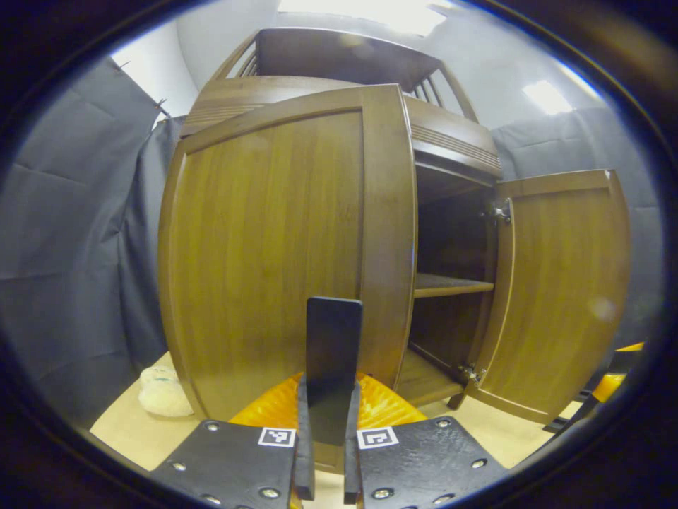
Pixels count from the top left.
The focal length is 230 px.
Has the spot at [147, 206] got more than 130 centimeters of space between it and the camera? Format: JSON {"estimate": false}
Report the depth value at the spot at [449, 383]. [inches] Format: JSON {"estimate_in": 16.6}
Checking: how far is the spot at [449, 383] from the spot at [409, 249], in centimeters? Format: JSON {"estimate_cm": 51.1}
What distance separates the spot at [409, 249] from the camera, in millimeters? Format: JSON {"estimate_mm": 142}
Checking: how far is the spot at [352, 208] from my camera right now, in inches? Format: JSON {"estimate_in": 6.1}
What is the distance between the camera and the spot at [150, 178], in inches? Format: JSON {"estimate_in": 31.8}
